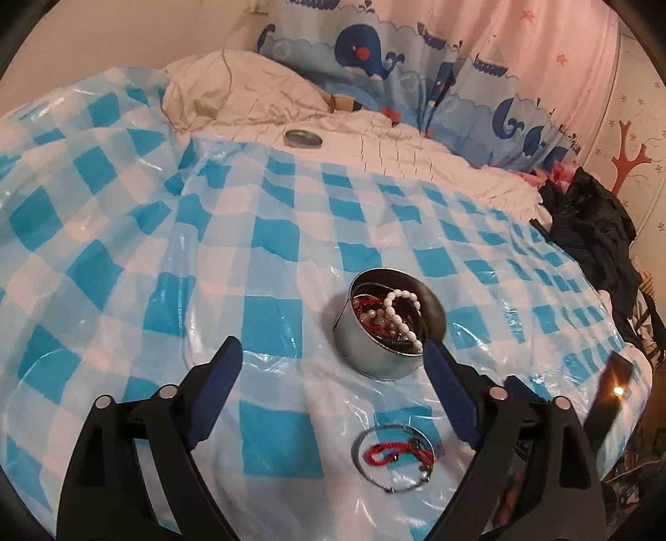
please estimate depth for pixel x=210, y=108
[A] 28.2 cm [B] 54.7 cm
B
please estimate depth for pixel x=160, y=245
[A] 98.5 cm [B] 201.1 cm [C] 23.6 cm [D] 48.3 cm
C
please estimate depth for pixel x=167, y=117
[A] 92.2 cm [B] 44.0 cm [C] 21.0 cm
B
